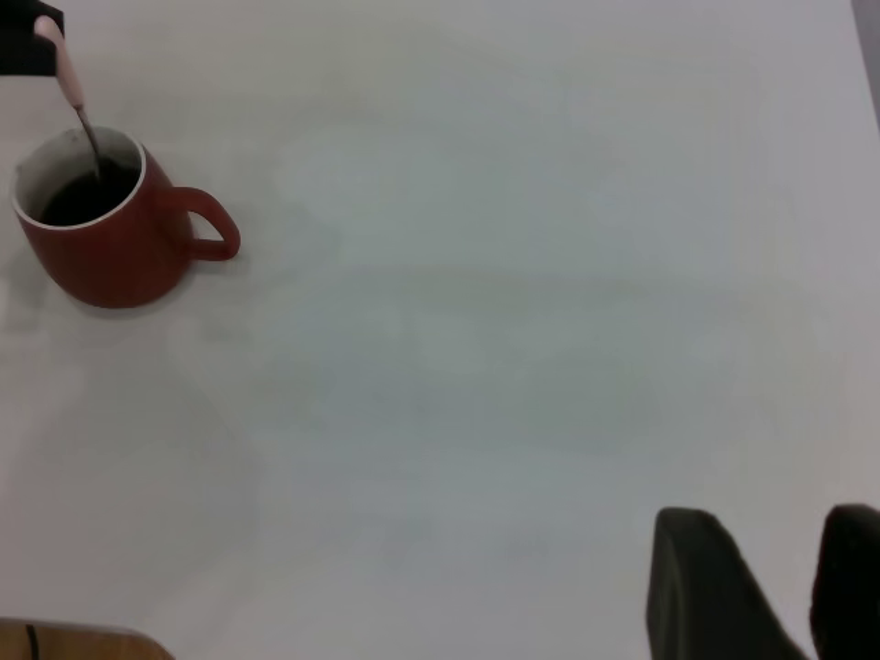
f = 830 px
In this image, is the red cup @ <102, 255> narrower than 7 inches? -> Yes
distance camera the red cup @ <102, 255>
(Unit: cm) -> It's about 51.8 centimetres away.
